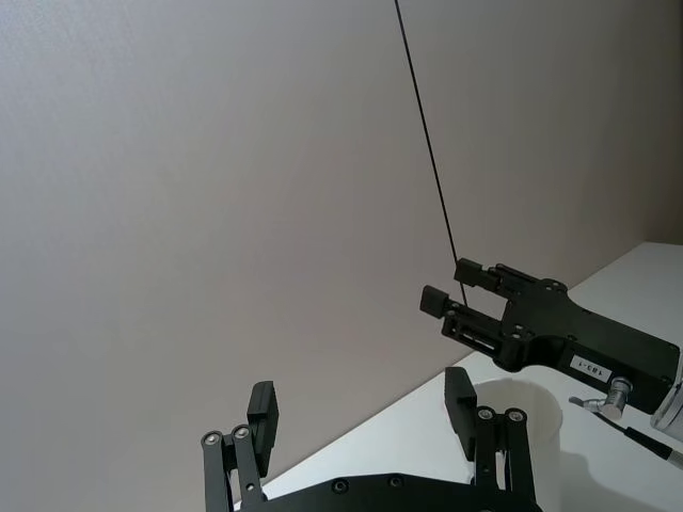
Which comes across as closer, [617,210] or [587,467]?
[587,467]

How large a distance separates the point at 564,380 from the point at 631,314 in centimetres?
17.8

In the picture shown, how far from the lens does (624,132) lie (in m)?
0.693

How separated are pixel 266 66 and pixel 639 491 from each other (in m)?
0.527

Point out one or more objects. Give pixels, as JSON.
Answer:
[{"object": "pen holder", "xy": [544, 436]}]

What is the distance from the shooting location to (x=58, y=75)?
0.347 meters

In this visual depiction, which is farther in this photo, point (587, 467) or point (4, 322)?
point (587, 467)

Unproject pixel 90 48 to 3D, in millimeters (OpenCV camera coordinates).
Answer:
(-217, -172, 355)

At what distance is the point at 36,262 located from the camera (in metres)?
0.355

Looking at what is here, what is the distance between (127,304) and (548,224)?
585 mm

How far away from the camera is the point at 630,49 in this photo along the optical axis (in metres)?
0.667

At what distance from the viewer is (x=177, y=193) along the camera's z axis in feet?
1.320

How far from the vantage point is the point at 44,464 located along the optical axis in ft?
1.225

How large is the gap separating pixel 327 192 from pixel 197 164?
0.463ft

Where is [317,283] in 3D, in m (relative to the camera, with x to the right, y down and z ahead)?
(-0.030, 0.038, 0.482)

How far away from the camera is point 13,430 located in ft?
1.179

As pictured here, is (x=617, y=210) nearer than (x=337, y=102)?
No

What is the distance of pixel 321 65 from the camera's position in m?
0.454
